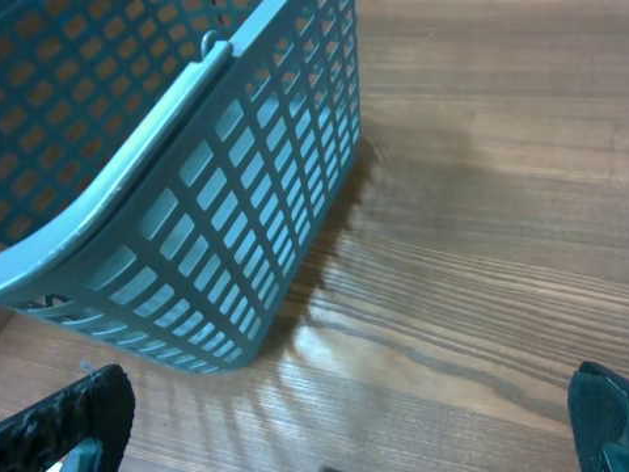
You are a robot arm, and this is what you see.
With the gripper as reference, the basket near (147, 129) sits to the left.
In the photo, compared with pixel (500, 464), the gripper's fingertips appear higher.
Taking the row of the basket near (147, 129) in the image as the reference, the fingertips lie below it.
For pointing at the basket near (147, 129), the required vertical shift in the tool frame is up.
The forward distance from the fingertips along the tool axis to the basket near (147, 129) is 11.6 cm.
